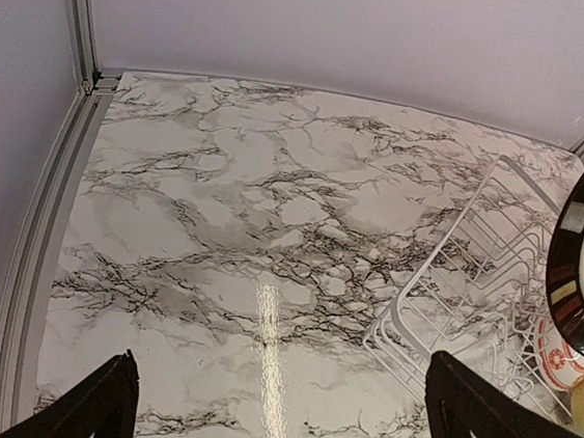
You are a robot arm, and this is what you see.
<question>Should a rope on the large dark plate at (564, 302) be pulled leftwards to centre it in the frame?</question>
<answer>yes</answer>
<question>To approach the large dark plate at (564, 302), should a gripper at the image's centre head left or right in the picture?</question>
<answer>right</answer>
